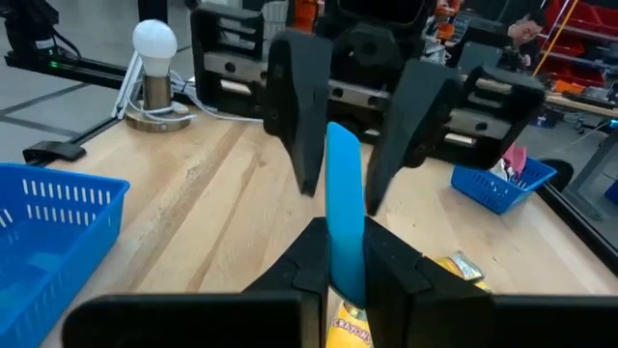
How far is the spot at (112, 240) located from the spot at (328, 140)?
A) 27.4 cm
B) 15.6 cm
A)
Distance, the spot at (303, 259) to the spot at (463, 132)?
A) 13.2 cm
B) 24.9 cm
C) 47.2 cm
A)
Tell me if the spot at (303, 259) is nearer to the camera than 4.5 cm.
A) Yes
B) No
B)
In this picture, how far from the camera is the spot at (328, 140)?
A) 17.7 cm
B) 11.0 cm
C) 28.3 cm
B)
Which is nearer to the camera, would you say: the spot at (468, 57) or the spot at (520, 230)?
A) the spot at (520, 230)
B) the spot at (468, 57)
A)
